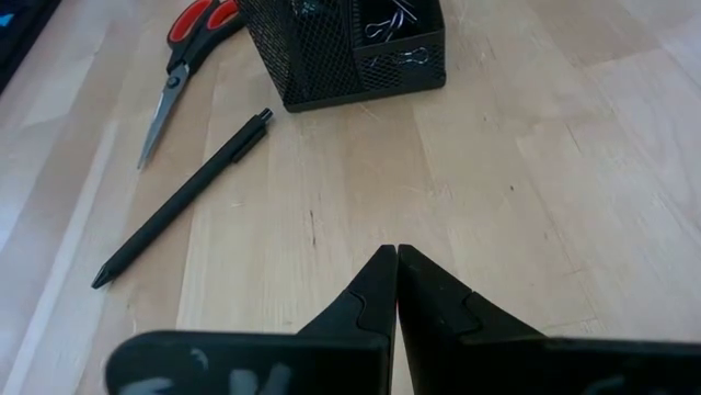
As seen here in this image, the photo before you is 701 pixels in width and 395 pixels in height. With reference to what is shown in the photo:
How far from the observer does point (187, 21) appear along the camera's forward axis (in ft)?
1.053

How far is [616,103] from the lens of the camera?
183 mm

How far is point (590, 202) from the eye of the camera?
0.158 meters

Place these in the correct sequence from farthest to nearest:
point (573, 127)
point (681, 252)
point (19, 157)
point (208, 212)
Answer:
point (19, 157), point (208, 212), point (573, 127), point (681, 252)

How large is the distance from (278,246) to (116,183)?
0.451ft

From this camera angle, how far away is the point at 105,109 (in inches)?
11.39

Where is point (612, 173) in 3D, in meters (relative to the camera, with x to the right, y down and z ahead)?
(0.120, -0.013, 0.163)

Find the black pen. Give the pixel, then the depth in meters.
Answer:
[180,198], 0.210 meters

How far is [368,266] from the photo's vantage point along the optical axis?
3.47 inches

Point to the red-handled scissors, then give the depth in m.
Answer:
[180, 55], 0.290 m

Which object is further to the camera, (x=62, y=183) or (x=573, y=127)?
(x=62, y=183)

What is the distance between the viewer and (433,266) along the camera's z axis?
0.291 ft

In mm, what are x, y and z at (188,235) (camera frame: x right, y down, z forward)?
(-93, 19, 200)

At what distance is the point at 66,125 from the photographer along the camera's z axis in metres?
0.291

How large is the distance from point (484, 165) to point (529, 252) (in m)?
0.050

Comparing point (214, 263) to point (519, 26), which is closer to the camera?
point (214, 263)

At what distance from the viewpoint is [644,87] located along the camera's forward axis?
7.24 inches

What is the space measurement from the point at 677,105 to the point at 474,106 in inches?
3.77

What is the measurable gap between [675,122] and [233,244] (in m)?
0.229
